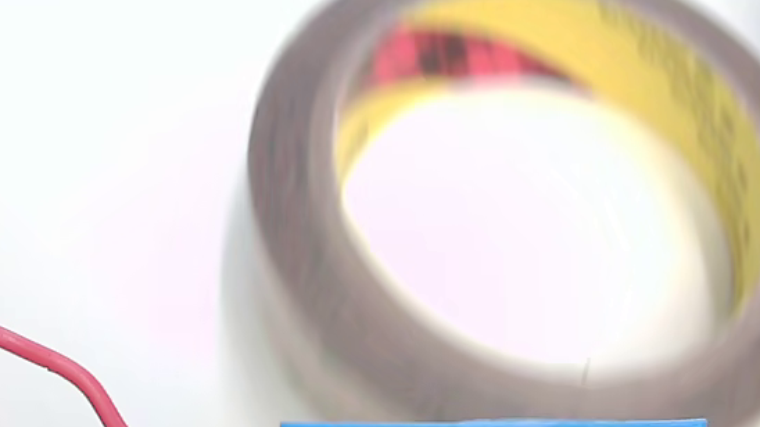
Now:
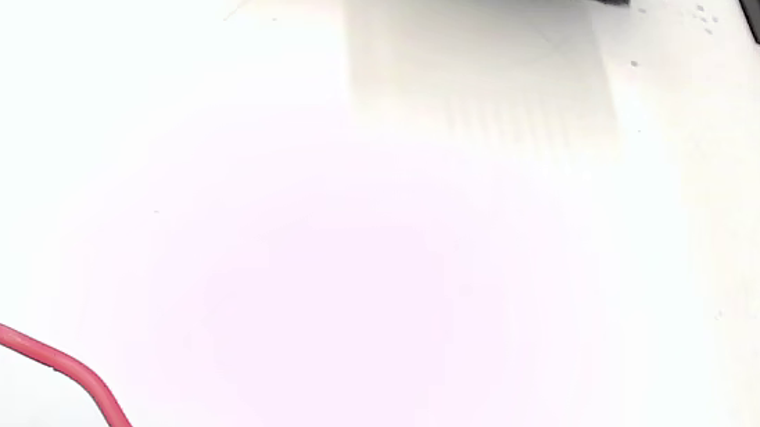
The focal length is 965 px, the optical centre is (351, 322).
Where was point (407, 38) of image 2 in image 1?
out of view
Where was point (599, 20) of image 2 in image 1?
out of view
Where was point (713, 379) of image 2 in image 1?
out of view
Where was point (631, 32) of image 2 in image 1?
out of view
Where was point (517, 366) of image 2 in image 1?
out of view
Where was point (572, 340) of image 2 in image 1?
out of view
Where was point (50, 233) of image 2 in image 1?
out of view
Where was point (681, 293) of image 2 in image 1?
out of view
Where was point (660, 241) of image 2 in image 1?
out of view
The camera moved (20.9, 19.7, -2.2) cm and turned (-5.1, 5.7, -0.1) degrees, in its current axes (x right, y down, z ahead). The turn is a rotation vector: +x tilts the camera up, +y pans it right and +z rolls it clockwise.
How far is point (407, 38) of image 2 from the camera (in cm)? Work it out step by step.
Same point in image 1: out of view, so can't triangulate
Depth ≈ 30.6 cm
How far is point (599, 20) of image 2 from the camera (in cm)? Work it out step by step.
Same point in image 1: out of view, so can't triangulate
Depth ≈ 32.0 cm
